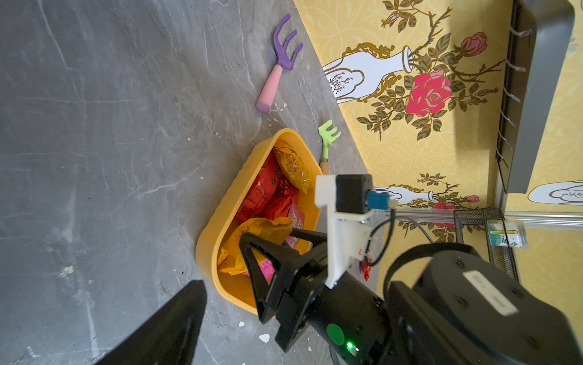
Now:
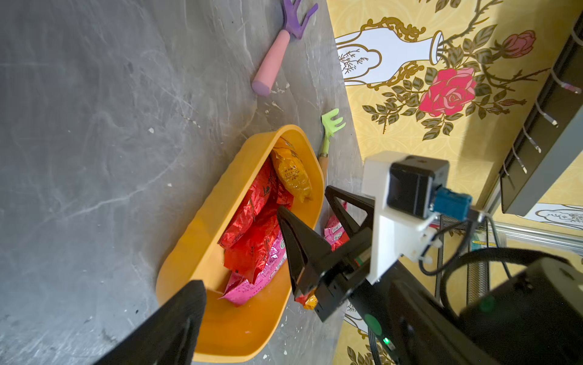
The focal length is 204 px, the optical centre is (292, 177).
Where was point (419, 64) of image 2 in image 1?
[396, 74]
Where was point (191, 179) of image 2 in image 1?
[216, 174]
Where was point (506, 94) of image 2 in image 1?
[478, 86]
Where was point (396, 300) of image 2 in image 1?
on the gripper
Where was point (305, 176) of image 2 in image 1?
[304, 168]
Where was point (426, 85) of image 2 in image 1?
[407, 90]
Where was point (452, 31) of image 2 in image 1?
[417, 44]
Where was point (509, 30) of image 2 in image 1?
[462, 35]
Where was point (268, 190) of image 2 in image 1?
[275, 181]
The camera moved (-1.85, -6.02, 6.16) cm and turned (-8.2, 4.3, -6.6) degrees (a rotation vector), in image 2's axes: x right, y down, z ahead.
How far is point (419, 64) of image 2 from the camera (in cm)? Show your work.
Match in image 1: (396, 74)
Lens distortion: small, but non-square pixels can throw off triangulation
Estimated depth ≈ 47.0 cm
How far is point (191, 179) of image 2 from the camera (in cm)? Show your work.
Match in image 1: (216, 174)
Lens distortion: small
Corrected for the turn = (216, 174) rotated by (8.2, -4.3, 6.6) degrees = (199, 134)
Disparity in y = 134 - 179 = -45 px
Pixels from centre = 134 - 177 = -43 px
Depth = (focal length × move down - pixels from centre × move ahead) / disparity = (204 × (-6.02) - (-43) × 6.16) / (-45) = (-1228.08 - (-264.88)) / (-45) = -963.2 / (-45) = 21.4 cm
